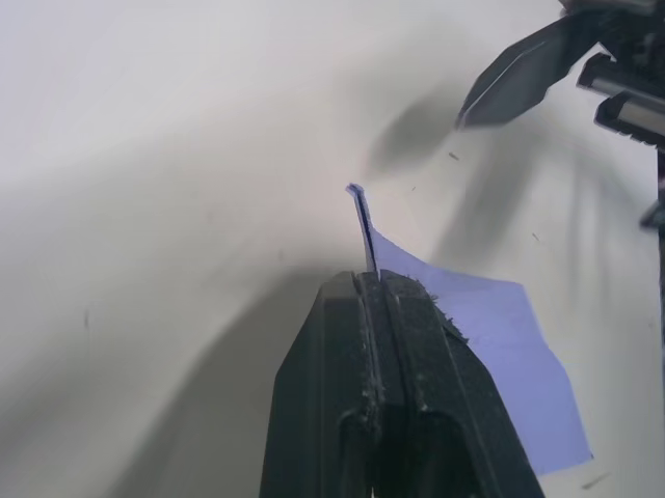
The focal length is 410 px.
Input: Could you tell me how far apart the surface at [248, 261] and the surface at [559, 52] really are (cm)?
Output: 13.6
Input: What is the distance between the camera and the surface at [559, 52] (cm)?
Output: 14.9
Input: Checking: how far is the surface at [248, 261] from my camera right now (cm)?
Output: 11.7
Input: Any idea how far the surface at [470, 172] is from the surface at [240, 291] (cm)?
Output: 13.7
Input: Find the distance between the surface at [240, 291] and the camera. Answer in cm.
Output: 11.1
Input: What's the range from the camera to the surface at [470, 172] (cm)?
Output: 20.0
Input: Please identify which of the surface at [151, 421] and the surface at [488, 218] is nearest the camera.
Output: surface at [151, 421]
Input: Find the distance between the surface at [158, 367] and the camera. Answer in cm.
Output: 9.1
